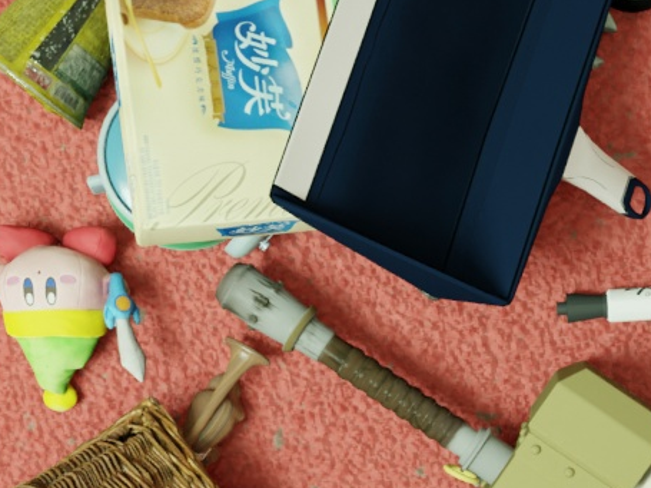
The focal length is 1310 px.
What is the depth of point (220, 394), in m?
0.98
